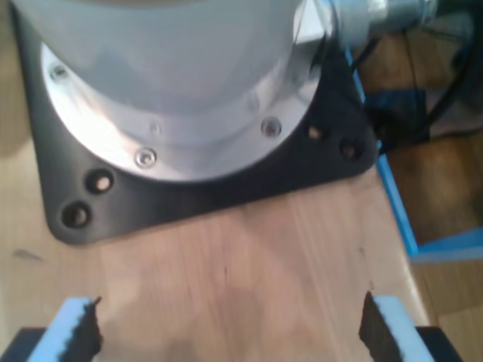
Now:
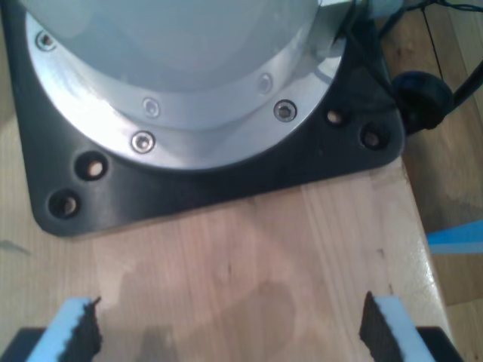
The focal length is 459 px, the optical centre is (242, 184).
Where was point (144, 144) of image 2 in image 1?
[147, 160]
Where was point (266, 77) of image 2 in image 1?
[253, 99]
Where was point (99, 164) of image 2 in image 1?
[107, 179]
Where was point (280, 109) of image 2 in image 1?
[266, 127]
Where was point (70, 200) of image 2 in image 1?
[80, 211]
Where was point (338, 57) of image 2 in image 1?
[315, 83]
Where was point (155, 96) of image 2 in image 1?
[157, 118]
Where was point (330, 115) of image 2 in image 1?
[311, 131]
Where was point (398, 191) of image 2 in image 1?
[374, 196]
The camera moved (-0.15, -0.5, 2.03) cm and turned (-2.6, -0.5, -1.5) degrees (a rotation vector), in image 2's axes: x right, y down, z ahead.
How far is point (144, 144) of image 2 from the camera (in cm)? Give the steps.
Match in image 1: (147, 160)
Lens distortion: small
Corrected for the turn = (147, 160) rotated by (2.6, 0.5, 1.5) degrees = (152, 137)
Parallax in x = 152 - 144 = 8 px, too small to triangulate
Estimated depth ≈ 16.4 cm
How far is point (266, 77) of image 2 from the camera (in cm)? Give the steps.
Match in image 1: (253, 99)
Lens distortion: small
Corrected for the turn = (253, 99) rotated by (2.6, 0.5, 1.5) degrees = (260, 78)
Parallax in x = 260 - 266 = -6 px, too small to triangulate
Estimated depth ≈ 11.2 cm
